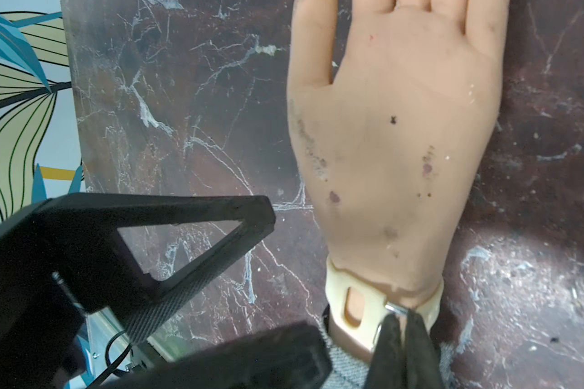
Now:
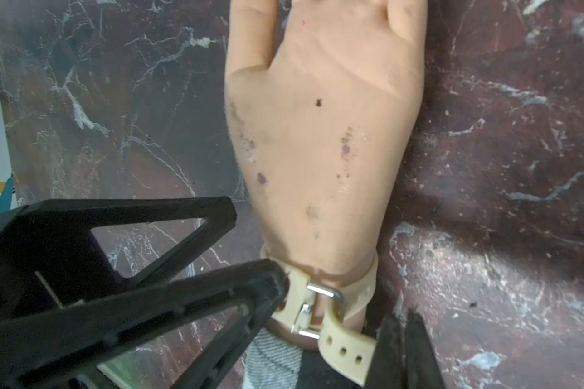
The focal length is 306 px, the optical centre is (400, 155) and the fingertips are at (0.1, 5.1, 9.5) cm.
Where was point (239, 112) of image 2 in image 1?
[307, 130]
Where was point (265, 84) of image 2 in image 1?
[331, 98]
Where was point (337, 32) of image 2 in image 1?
[411, 48]
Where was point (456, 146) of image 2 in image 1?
[545, 172]
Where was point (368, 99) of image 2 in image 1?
[450, 119]
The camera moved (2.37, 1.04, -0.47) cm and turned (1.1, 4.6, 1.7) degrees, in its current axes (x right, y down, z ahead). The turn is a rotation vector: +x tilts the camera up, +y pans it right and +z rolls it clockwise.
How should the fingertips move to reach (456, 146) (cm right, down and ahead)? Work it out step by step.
Same point in image 1: (545, 172)
Lens distortion: small
Without the rotation = (545, 172) rotated by (-1.1, -4.6, -1.7) degrees = (517, 173)
Disparity in x = 517 - 456 = 61 px
Pixels from centre = 517 - 400 = 117 px
Depth = (focal length * move right - pixels from centre * move ahead) / disparity = (306 * 2.37 - 117 * (-0.47)) / 61 = (725.22 - (-54.99)) / 61 = 780.21 / 61 = 12.8 cm
Right of the camera = (x - centre x) * depth / focal length = (456 - 400) * 12.8 / 306 = 2.3 cm
Down from the camera = (y - centre y) * depth / focal length = (146 - 155) * 12.8 / 306 = -0.4 cm
Offset = (right, down, depth) - fingertips = (2.3, -0.4, 12.8) - (0.1, 5.1, 9.5) = (2.2, -5.5, 3.3) cm
Between the fingers? no
